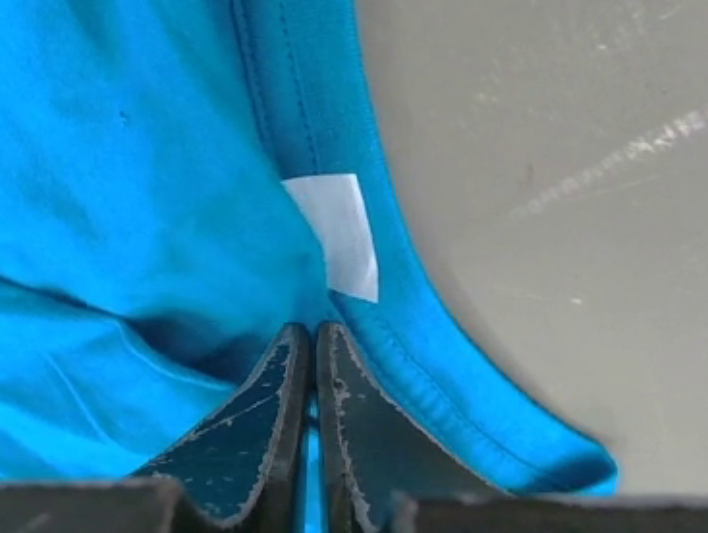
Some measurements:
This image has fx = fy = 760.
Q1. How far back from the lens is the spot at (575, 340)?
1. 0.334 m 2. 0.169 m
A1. 2. 0.169 m

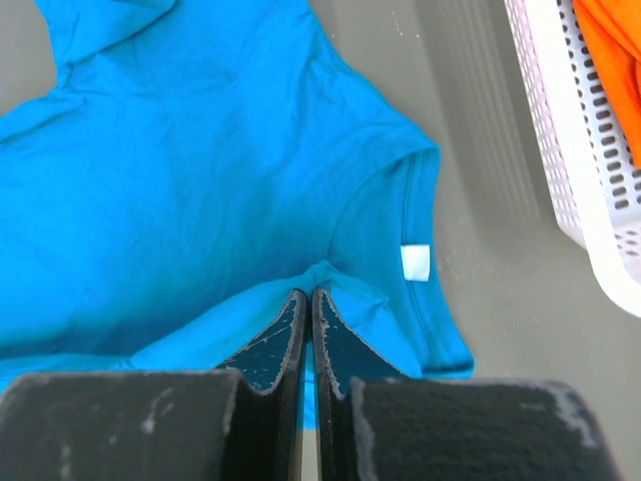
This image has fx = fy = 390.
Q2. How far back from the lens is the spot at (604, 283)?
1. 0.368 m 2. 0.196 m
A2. 2. 0.196 m

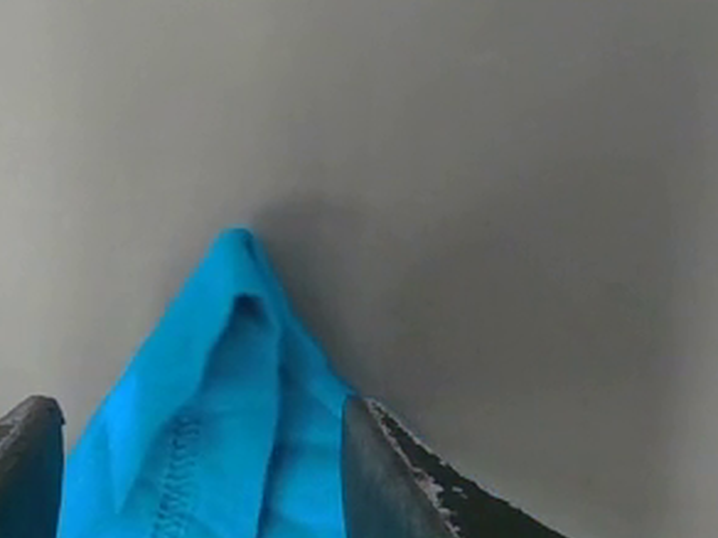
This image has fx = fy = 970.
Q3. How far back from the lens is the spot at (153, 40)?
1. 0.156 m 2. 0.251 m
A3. 1. 0.156 m

